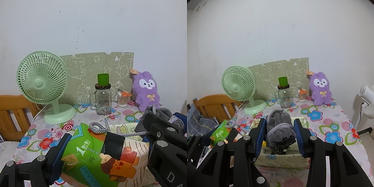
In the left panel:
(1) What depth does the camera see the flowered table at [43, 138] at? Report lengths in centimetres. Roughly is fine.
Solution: 41 centimetres.
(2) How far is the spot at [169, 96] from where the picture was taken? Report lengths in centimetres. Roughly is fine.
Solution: 67 centimetres.
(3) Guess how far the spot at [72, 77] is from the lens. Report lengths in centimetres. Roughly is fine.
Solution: 63 centimetres.
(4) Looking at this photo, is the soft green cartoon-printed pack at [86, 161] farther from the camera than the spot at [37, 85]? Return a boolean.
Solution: False
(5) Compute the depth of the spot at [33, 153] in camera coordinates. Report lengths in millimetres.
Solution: 336 millimetres.
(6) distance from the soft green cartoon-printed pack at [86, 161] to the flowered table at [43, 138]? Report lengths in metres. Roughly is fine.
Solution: 0.40 metres.
